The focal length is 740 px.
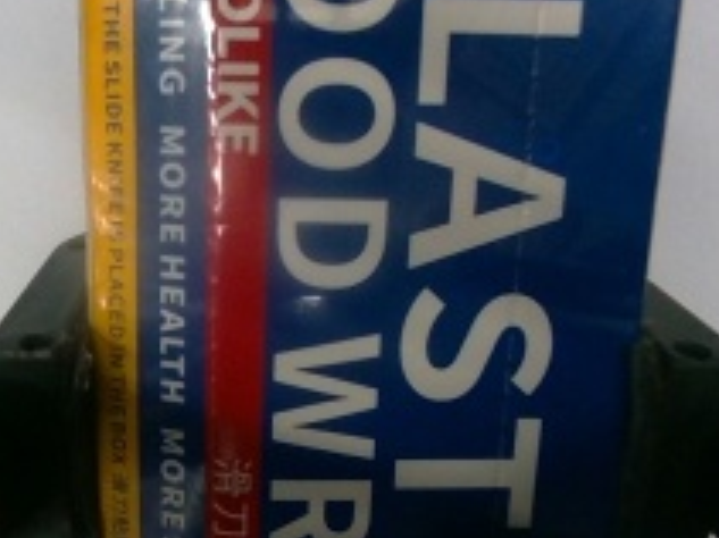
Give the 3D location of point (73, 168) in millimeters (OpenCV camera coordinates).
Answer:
(-81, -29, 201)

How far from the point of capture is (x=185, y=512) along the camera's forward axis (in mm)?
65

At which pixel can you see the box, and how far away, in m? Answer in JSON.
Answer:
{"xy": [383, 250], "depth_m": 0.061}

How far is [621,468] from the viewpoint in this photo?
0.069 m

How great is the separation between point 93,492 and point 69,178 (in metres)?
0.155

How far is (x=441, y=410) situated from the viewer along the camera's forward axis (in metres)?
0.066

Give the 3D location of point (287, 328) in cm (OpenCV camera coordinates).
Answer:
(-0.6, 0.5, 6.2)

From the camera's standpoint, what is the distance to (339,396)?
0.064 meters

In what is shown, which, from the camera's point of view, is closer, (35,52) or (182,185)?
(182,185)

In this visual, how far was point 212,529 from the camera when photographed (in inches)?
2.58

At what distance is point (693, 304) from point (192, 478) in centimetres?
19.4

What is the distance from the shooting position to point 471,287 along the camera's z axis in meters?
0.063

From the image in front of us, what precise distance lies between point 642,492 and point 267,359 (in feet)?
0.114

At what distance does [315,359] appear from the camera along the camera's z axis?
6.3 centimetres

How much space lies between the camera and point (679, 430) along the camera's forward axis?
0.068 meters

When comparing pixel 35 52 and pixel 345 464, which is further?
pixel 35 52
